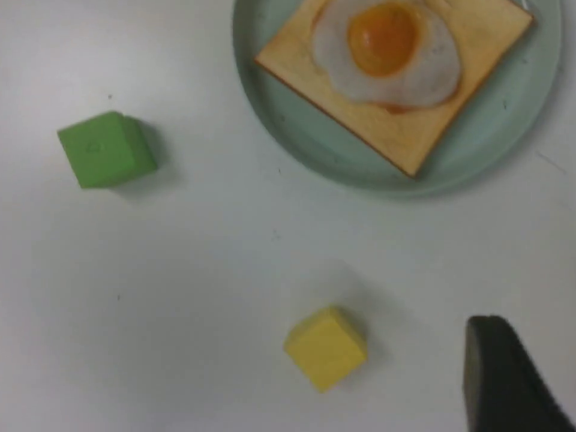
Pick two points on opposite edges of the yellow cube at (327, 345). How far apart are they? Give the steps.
Real size: about 3.7 cm
Edges: (300, 368), (351, 326)
Apparent size = sqrt((351 - 300)^2 + (368 - 326)^2) = 66 px
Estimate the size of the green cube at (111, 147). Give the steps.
Real size: about 4.2 cm
Edges: (70, 164), (143, 136)
Apparent size = sqrt((143 - 70)^2 + (164 - 136)^2) = 78 px
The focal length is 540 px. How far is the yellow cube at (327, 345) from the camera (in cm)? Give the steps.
Depth = focal length * real size / apparent size = 540 * 3.7 / 66 = 30.3 cm
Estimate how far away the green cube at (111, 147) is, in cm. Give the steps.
Depth = focal length * real size / apparent size = 540 * 4.2 / 78 = 29.1 cm
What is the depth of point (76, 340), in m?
0.34
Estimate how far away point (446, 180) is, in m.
0.33
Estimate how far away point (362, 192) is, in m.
0.34
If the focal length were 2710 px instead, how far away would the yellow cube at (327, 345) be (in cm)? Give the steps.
Depth = focal length * real size / apparent size = 2710 * 3.7 / 66 = 151.9 cm
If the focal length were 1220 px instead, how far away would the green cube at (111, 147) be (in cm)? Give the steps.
Depth = focal length * real size / apparent size = 1220 * 4.2 / 78 = 65.7 cm
